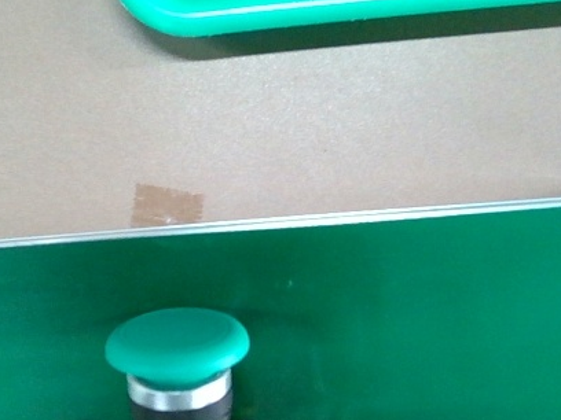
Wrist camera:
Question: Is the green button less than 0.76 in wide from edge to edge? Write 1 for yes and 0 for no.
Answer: 0

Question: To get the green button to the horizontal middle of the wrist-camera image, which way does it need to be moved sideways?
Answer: Right

